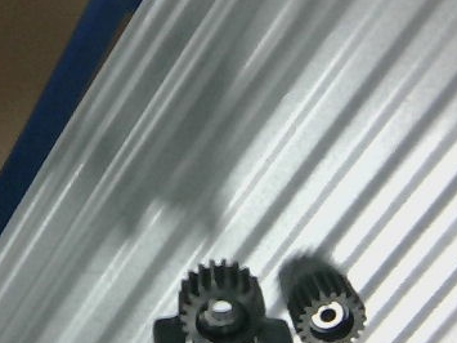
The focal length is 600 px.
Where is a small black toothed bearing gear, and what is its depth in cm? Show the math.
Position in the image: (220, 297)
Edge pixels: (179, 308), (263, 308)
Apparent size = 263 - 179 = 84 px
True size ≈ 2.2 cm
Depth = focal length · true size / apparent size = 600 · 2.2 / 84 = 15.7 cm
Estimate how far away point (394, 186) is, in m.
0.176
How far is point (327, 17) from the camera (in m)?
0.162
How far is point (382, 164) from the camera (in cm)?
17.4
